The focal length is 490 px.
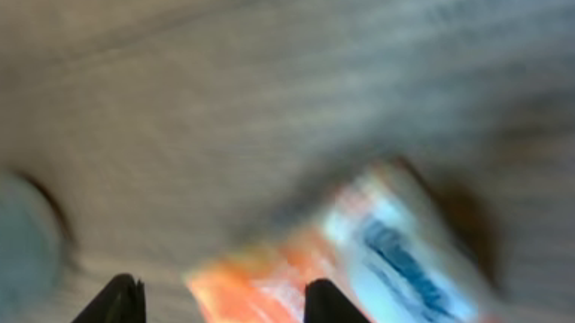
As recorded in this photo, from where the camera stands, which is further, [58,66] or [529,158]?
[58,66]

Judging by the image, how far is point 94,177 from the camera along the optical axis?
195 millimetres

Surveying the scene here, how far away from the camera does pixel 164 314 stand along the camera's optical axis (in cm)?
19.2

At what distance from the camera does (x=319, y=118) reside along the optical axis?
157 millimetres

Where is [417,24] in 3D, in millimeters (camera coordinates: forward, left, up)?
(142, -37, 40)

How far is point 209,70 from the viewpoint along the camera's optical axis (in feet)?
0.552

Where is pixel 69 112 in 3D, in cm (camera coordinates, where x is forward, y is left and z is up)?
(19.5, 9.2, 2.1)

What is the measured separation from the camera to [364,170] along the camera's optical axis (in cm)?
15.4

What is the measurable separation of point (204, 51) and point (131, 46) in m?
0.033

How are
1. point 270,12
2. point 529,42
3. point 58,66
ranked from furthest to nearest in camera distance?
point 58,66 > point 270,12 > point 529,42

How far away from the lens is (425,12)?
141 millimetres

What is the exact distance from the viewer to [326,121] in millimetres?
156

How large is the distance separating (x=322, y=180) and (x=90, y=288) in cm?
11.7

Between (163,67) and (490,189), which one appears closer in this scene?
(490,189)

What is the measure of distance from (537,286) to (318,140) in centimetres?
7.3

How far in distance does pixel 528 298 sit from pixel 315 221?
63 mm

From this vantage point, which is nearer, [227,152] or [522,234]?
[522,234]

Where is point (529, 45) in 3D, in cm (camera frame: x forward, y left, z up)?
(13.3, -6.4, 3.1)

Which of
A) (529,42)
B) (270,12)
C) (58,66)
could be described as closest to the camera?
(529,42)

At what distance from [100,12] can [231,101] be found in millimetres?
68

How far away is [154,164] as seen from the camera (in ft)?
0.599

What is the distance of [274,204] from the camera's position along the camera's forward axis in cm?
16.7

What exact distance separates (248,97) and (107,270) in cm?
9.8
